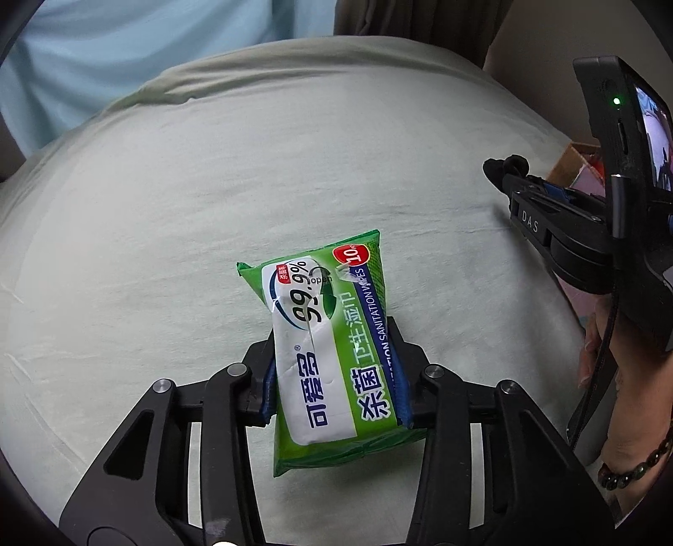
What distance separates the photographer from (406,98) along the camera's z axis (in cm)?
33.8

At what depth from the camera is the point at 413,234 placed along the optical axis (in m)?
0.205

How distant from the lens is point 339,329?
0.092 m

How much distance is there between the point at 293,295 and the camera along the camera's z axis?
0.321ft

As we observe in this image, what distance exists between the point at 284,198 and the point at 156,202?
133mm

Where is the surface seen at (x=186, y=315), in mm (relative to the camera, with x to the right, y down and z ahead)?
(-102, 37, 155)

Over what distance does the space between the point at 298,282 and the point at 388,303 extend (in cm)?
8.8

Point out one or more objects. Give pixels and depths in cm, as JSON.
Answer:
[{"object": "pale green bed sheet", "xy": [210, 210], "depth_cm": 20.3}]

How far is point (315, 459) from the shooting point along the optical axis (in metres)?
0.073

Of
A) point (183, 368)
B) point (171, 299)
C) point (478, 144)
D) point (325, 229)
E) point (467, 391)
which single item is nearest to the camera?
point (467, 391)

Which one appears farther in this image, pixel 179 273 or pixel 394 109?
pixel 394 109

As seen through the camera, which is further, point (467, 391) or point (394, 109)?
point (394, 109)

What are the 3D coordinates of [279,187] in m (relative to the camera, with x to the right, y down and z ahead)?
(-0.049, -0.066, 0.220)

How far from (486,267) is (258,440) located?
0.215 m

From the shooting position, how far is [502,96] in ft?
1.375

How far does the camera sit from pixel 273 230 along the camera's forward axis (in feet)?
0.643

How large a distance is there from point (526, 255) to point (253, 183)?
0.273m

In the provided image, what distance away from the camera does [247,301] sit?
165 mm
